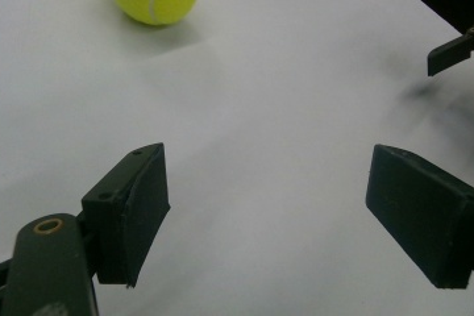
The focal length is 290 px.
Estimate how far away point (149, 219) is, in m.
0.084
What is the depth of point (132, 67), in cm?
19.6
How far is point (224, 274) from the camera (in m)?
0.153
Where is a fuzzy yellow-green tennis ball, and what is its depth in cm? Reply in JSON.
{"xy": [156, 13], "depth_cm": 19.4}
